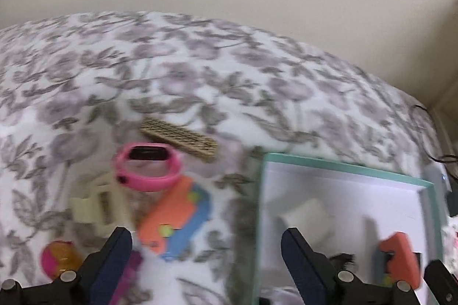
the gold battery pack major axis length - 8.6 centimetres
width across the gold battery pack - 2.4 centimetres
nearer to lens (the pink watch / the pink-orange round toy) - the pink-orange round toy
closer: the gold battery pack or the cream clip - the cream clip
true distance the pink watch near (147, 168) to the cream clip near (99, 207) - 6.4 centimetres
